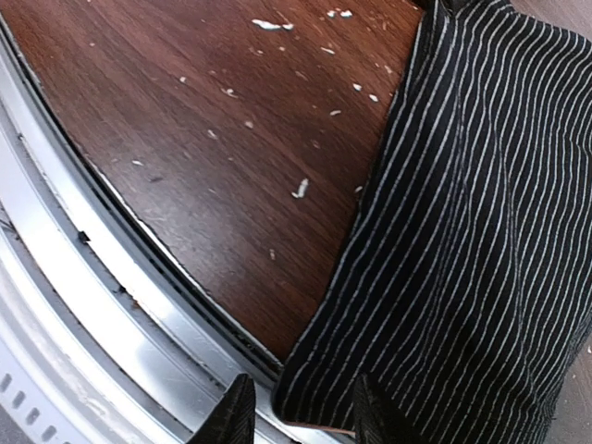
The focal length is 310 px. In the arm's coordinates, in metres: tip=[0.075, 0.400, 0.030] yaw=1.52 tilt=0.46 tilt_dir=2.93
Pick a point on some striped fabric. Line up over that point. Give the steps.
Striped fabric: at (457, 301)
Going straight down, the gripper lands at: (301, 368)
Gap right in the picture ≈ 0.065 m
Gap up in the picture ≈ 0.021 m
Picture right, in the arm's axes = (cos(yaw), sin(yaw)) = (cos(1.52), sin(1.52)) = (0.051, 0.999)
Picture up, in the arm's axes = (-sin(yaw), cos(yaw)) = (-0.999, 0.051)
Move = gap right × picture right + gap up × picture up = 0.065 × (0.051, 0.999) + 0.021 × (-0.999, 0.051) = (-0.018, 0.066) m
New position = tip + move = (0.075, 0.400) + (-0.018, 0.066) = (0.057, 0.466) m
Length of the move = √((-0.018)² + 0.066²) = 0.068 m
Lined up already (within 0.02 m)? 0.068 ≥ 0.02, so no
